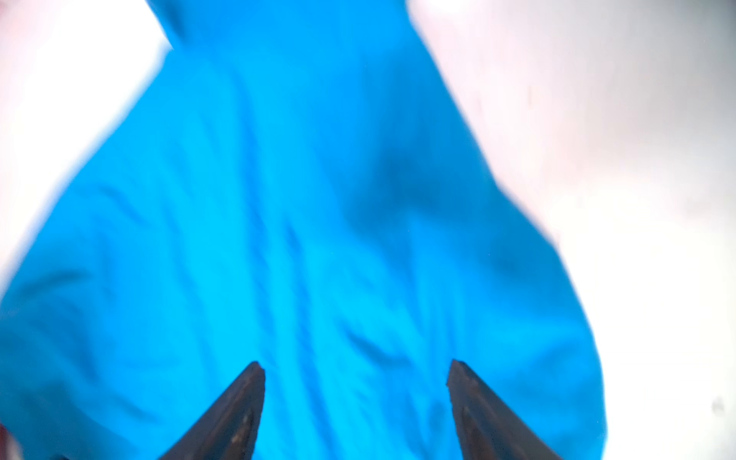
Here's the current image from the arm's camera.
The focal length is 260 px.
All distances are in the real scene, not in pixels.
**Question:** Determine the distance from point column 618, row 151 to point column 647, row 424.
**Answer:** Straight line: 13.1 centimeters.

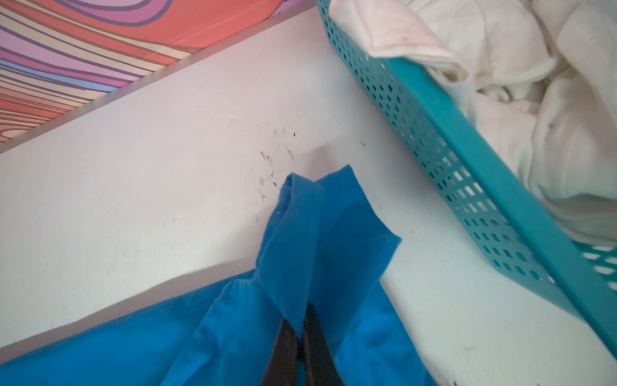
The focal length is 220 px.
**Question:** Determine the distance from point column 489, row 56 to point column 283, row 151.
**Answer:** Straight line: 18.8 centimeters.

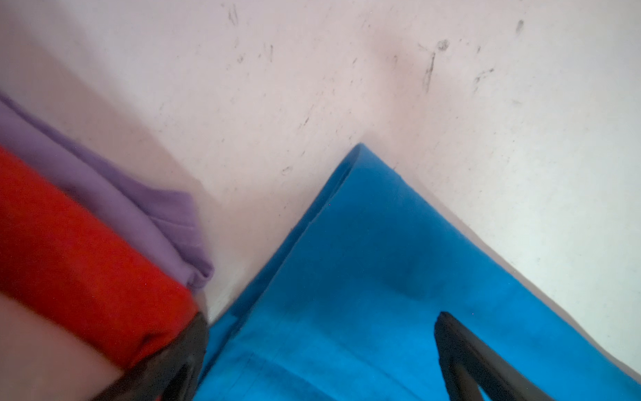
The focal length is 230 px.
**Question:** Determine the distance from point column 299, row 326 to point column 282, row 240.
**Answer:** Straight line: 3.7 centimeters.

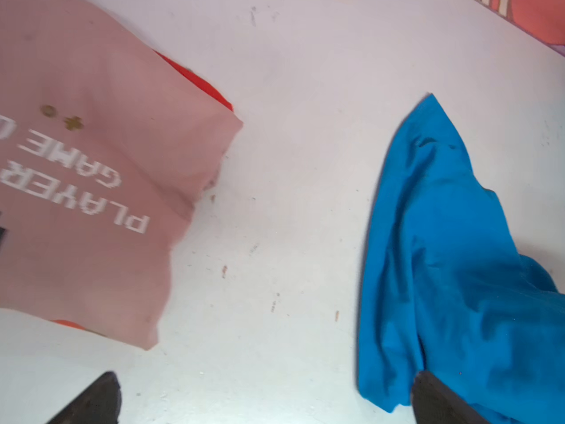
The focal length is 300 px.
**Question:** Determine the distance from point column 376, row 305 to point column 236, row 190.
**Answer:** Straight line: 18.5 centimeters.

